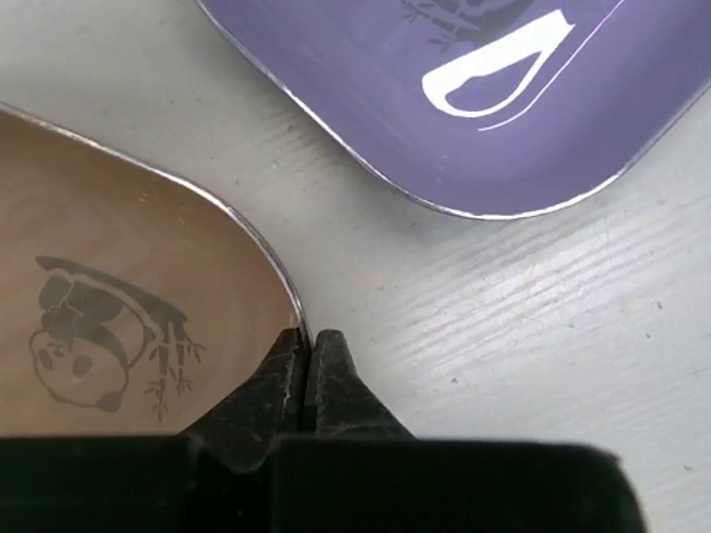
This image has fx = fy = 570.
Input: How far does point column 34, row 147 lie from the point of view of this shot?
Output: 0.16 metres.
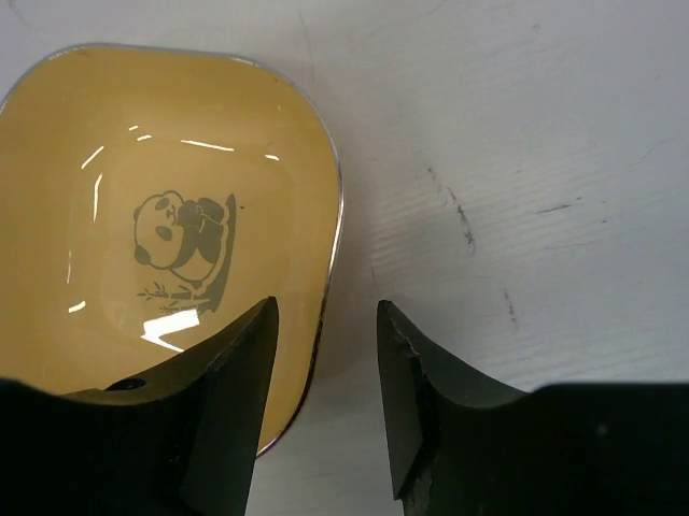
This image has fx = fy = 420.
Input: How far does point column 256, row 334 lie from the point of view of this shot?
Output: 0.12 metres.
